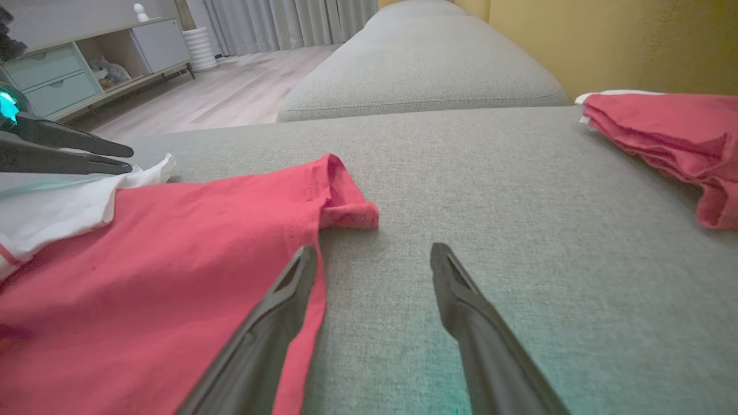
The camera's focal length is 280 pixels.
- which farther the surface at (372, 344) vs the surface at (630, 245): the surface at (630, 245)
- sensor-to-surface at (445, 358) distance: 0.115 m
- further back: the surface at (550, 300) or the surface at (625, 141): the surface at (625, 141)
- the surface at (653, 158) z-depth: 0.181 m
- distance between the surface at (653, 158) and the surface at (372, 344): 0.219 m
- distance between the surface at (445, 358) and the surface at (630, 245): 0.119 m
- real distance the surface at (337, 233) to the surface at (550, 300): 0.114 m
